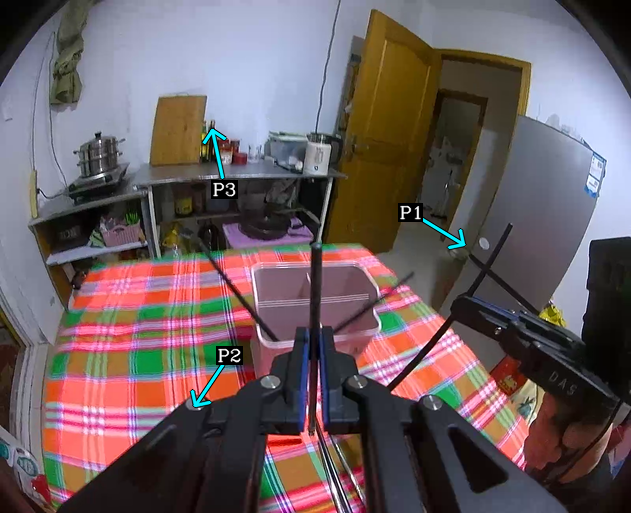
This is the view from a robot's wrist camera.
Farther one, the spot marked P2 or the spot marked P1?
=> The spot marked P1
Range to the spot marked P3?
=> Approx. 120.4 centimeters
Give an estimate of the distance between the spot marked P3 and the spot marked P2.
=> Approx. 156.2 centimeters
